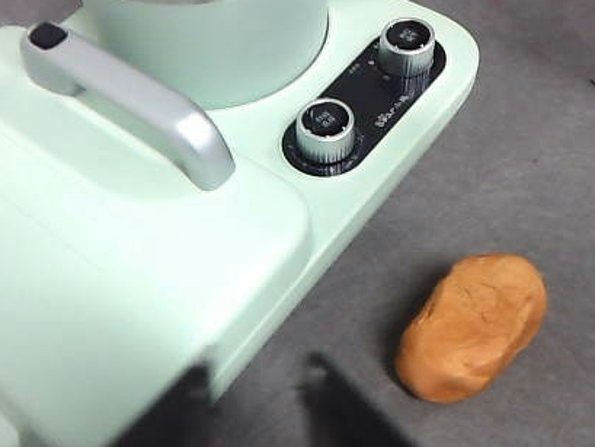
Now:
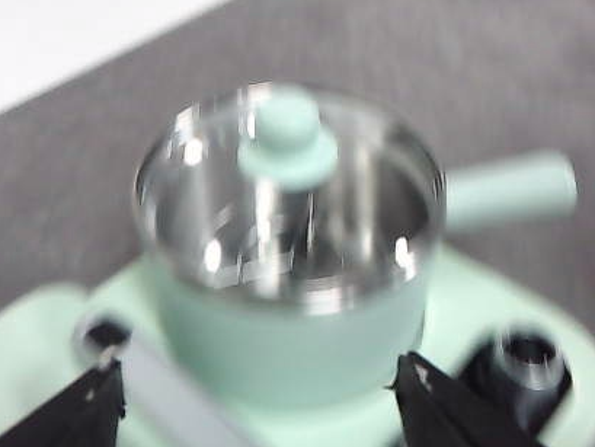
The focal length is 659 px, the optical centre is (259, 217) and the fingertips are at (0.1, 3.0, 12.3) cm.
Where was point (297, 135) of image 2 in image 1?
out of view
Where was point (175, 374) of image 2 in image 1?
[110, 56]
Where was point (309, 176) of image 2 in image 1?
out of view
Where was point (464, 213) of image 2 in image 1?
out of view
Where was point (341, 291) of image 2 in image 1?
out of view
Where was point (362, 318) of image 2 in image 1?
out of view
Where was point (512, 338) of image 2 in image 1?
[395, 28]
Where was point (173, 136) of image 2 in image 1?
out of view
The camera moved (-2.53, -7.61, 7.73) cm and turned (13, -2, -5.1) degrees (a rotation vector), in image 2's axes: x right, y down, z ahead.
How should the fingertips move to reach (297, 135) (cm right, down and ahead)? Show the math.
Match in image 1: out of view, so can't triangulate
Depth: about 31.1 cm
Right of the camera = (x - centre x) * depth / focal length = (297 - 259) * 31.1 / 659 = 1.8 cm
Down from the camera = (y - centre y) * depth / focal length = (135 - 217) * 31.1 / 659 = -3.9 cm
From the fingertips = (right, down, depth) - fingertips = (1.8, -3.9, 31.1) - (0.1, 3.0, 12.3) = (1.7, -6.9, 18.8) cm
Between the fingers? no
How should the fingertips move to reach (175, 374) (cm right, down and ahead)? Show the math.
Match in image 1: (110, 56)
Lens distortion: small
With the camera's turn undone = (110, 56) rotated by (-13, 2, 5.1) degrees = (146, 198)
Parallax in y = 198 - 374 = -176 px
Pixels from centre = 198 - 217 = -19 px
Depth = (focal length * move down - pixels from centre * move ahead) / parallax = (659 * (-7.61) - (-19) * 7.73) / (-176) = (-5014.99 - (-146.87)) / (-176) = -4868.12 / (-176) = 27.7 cm
Right of the camera = (x - centre x) * depth / focal length = (175 - 259) * 27.7 / 659 = -3.5 cm
Down from the camera = (y - centre y) * depth / focal length = (374 - 217) * 27.7 / 659 = 6.6 cm
From the fingertips = (right, down, depth) - fingertips = (-3.5, 6.6, 27.7) - (0.1, 3.0, 12.3) = (-3.6, 3.6, 15.4) cm
Between the fingers? no
